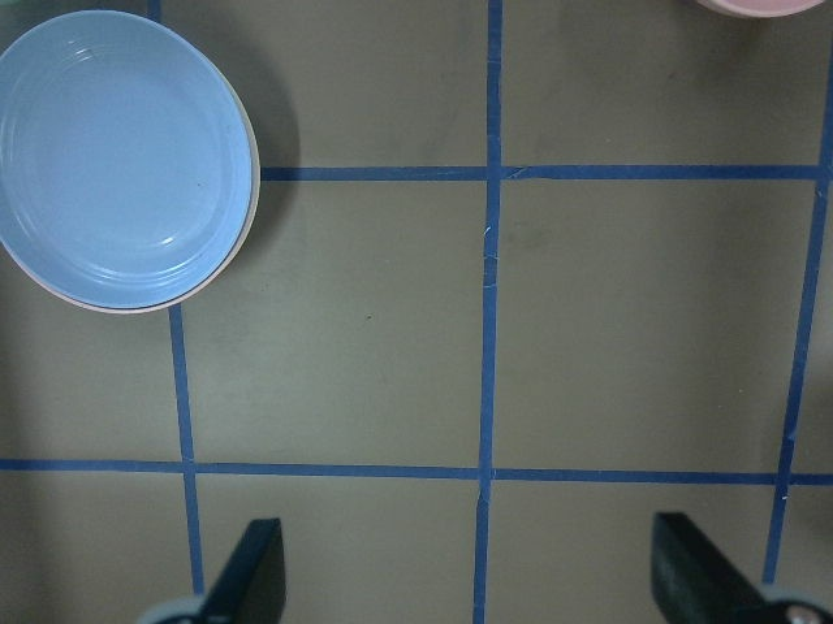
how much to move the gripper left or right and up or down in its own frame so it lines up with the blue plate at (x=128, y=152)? Left: 230 mm, up: 144 mm
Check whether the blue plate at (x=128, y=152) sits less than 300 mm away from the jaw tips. No
